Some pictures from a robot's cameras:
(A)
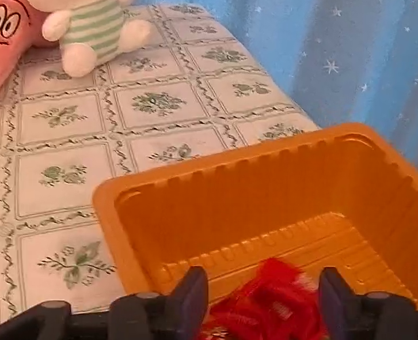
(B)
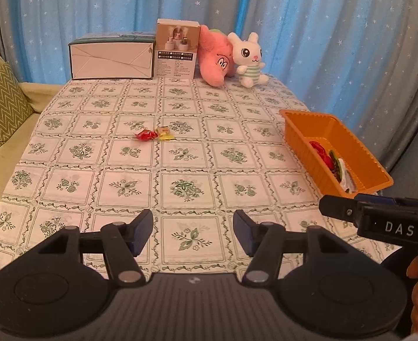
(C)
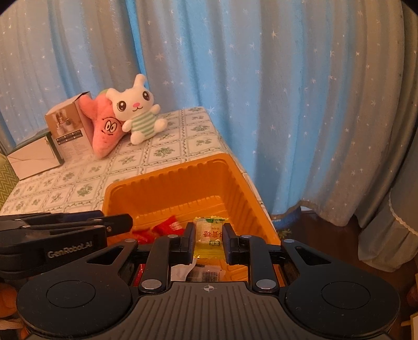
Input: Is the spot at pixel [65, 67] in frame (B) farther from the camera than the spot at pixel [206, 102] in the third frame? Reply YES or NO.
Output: YES
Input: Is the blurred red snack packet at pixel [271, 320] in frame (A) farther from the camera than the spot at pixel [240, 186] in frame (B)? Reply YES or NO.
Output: NO
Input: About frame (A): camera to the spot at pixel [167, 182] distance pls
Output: 26.2 cm
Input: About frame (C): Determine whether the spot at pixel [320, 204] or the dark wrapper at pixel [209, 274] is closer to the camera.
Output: the dark wrapper at pixel [209, 274]
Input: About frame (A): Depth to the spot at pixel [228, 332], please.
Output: 23.2 cm
